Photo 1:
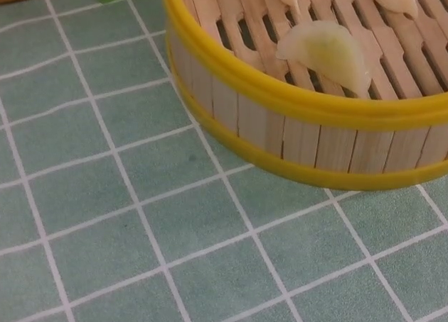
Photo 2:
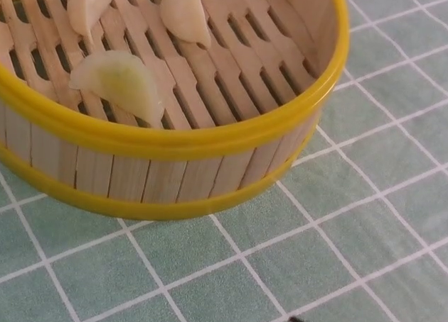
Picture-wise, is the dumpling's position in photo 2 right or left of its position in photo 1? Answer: Left.
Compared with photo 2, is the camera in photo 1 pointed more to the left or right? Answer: Left.
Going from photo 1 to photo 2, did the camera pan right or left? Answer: Right.
